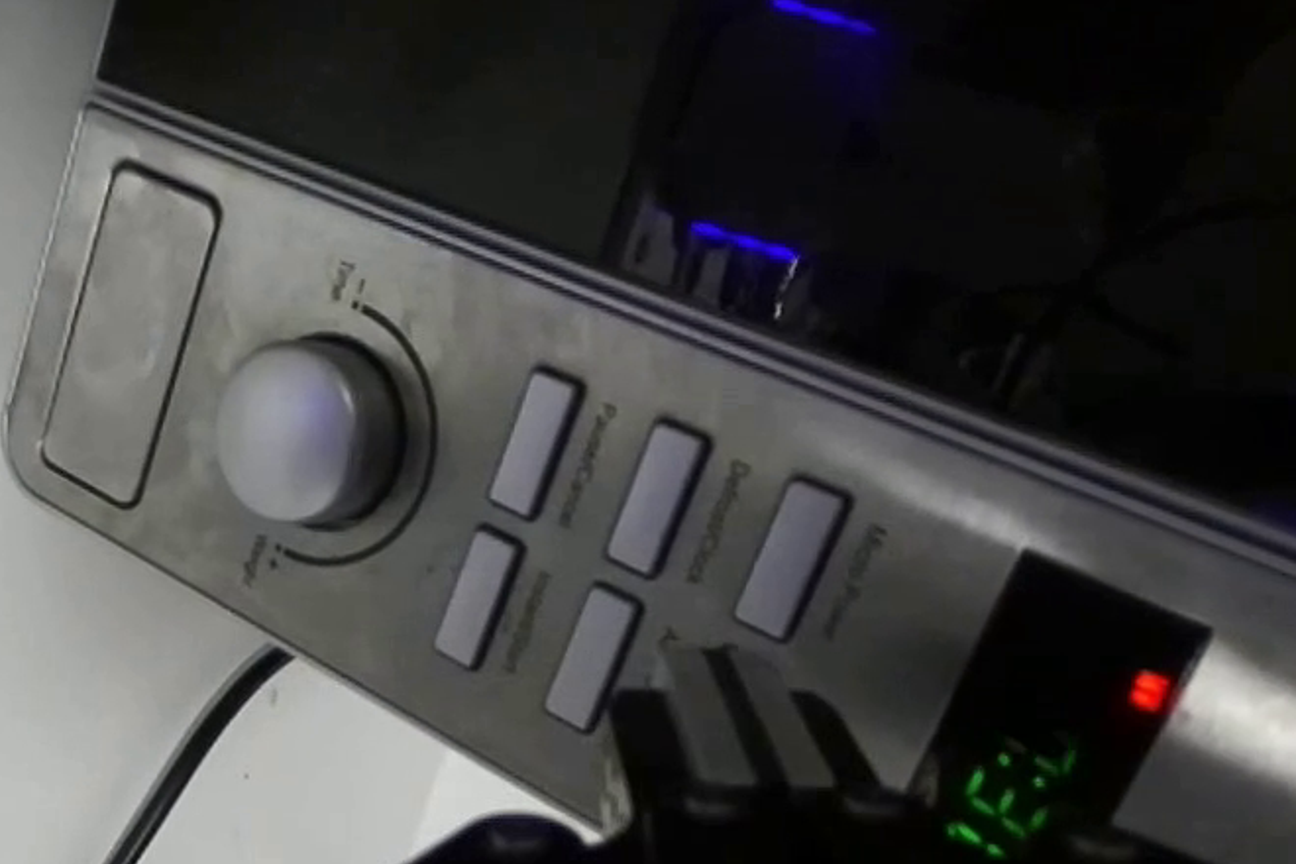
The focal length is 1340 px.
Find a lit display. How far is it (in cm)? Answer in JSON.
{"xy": [1063, 698], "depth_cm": 17.5}
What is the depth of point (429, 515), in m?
0.218
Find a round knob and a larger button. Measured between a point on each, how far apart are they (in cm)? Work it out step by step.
Round knob: at (303, 432), depth ≈ 21.6 cm
Larger button: at (790, 556), depth ≈ 19.0 cm
Offset across the image ≈ 7.5 cm
Depth offset = 21.6 − 19.0 = 2.6 cm
Straight-line distance = √(offset across the image² + depth offset²) = √(7.5² + 2.6²) = 7.9 cm
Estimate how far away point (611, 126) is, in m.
0.198
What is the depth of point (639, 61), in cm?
19.5
